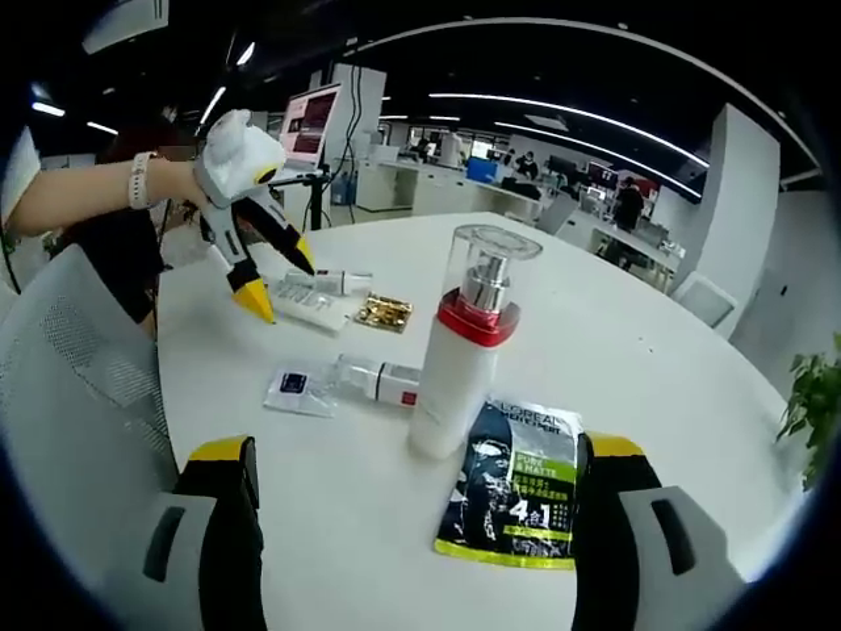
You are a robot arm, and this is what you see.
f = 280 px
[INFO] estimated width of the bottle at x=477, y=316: 3.6 cm
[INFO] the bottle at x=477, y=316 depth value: 12.9 cm
